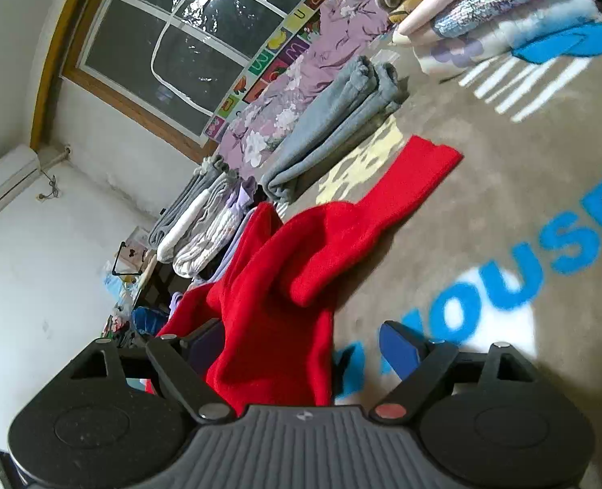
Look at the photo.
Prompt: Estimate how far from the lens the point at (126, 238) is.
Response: I'd say 201.4 cm.

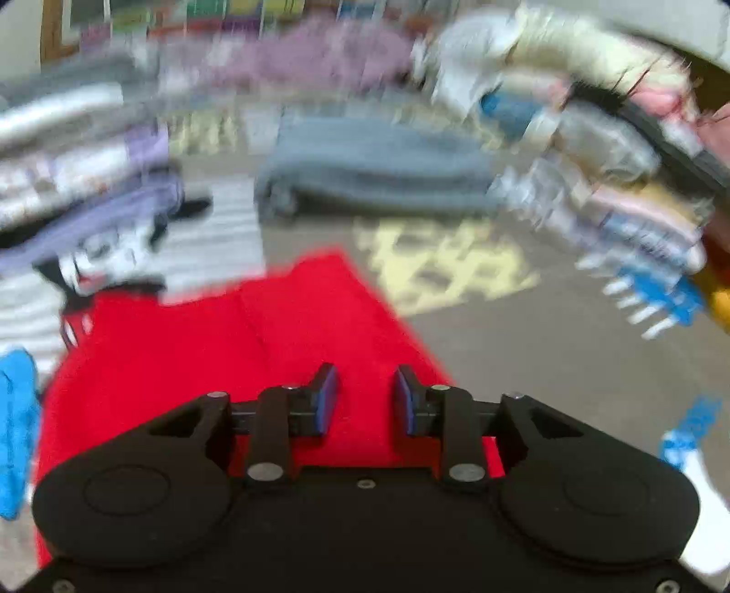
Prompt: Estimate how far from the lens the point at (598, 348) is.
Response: I'd say 18.7 cm.

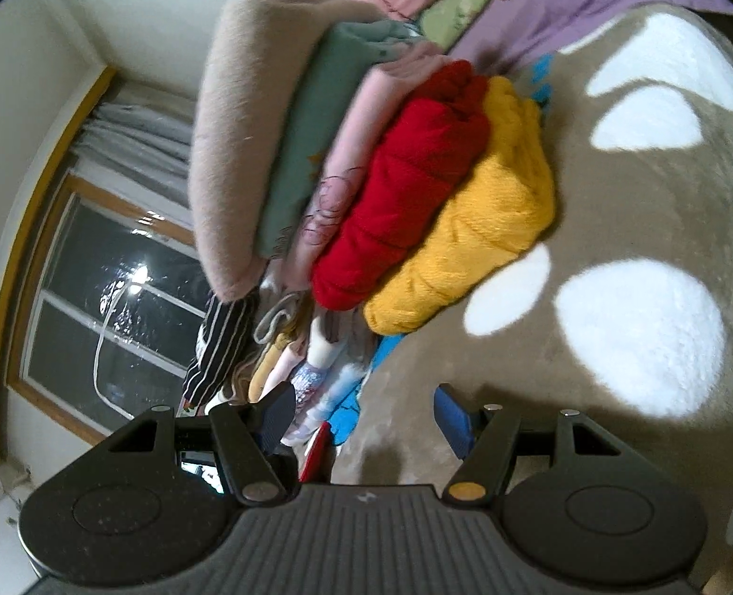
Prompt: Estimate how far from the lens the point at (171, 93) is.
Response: I'd say 159.3 cm.

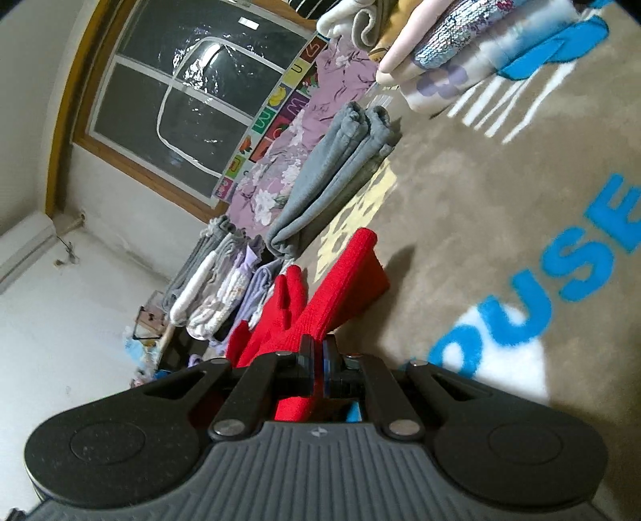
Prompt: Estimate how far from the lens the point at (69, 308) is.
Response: I'd say 155.7 cm.

